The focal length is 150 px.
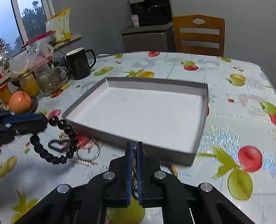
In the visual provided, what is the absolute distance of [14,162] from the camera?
0.843 ft

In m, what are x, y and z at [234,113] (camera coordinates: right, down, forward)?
(0.208, 0.004, 0.267)

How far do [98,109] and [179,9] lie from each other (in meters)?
1.268

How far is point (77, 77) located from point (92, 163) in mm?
424

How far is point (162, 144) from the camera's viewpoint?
0.246 meters

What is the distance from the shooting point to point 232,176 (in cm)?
17.1

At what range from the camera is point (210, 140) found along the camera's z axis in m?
0.233

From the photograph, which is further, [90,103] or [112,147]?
[90,103]

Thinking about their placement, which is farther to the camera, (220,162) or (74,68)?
(74,68)

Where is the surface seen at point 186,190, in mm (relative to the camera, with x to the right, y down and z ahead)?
(28, 45, 72)

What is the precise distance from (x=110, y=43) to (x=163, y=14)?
695 mm

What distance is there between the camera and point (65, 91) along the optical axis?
0.496m

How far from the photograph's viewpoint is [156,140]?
255 mm

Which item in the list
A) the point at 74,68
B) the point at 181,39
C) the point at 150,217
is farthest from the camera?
the point at 181,39

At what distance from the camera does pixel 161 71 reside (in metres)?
0.472

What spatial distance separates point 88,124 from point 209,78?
1.167 ft

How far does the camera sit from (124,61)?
619 millimetres
